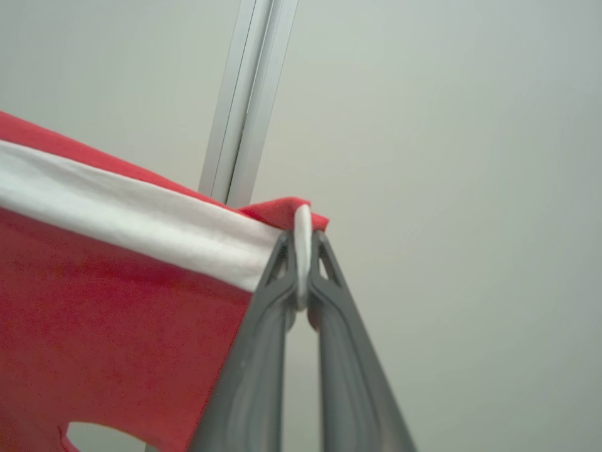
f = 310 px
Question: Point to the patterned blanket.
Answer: not in view

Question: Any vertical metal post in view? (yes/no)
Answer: yes

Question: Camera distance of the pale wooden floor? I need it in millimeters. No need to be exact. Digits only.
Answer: not in view

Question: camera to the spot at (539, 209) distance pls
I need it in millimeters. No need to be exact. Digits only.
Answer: 363

